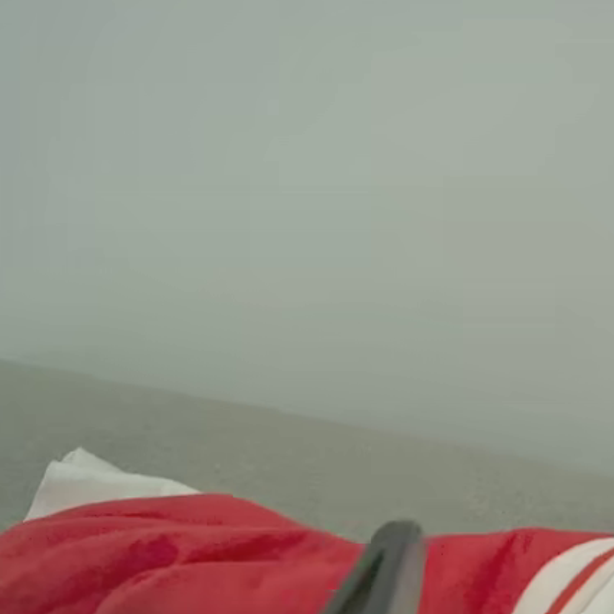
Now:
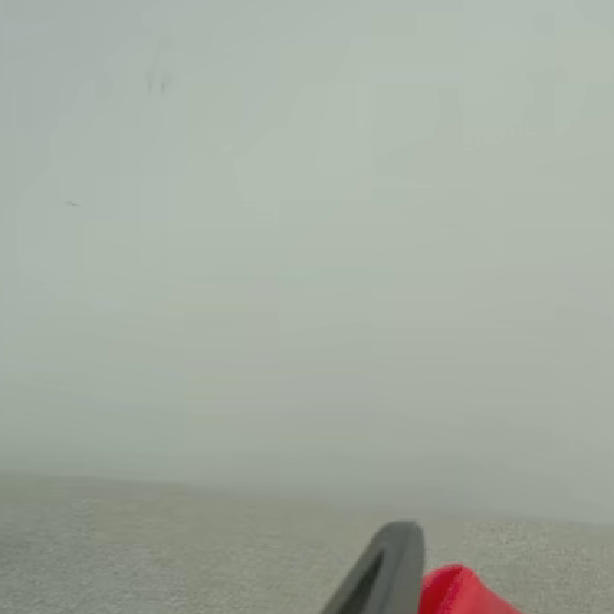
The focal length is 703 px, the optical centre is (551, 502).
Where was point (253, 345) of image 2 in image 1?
[347, 288]
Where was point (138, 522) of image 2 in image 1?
[241, 440]
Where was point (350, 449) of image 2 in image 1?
[426, 401]
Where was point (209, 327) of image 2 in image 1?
[306, 265]
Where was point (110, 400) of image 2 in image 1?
[197, 326]
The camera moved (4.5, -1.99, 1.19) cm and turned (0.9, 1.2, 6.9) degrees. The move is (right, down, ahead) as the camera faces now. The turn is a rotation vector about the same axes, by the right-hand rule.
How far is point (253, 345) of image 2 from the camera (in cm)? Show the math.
Same point in image 1: (347, 288)
Lens distortion: small
With the camera's turn undone = (347, 288) rotated by (-0.9, -1.2, -6.9) degrees = (308, 326)
Shift in x = 308 − 253 = 55 px
Pixels from centre = 308 − 551 = -243 px
Depth = (focal length × move right − pixels from centre × move ahead) / shift = (703 × 4.5 − (-243) × 1.19) / 55 = (3163.5 − (-289.17)) / 55 = 3452.67 / 55 = 62.8 cm
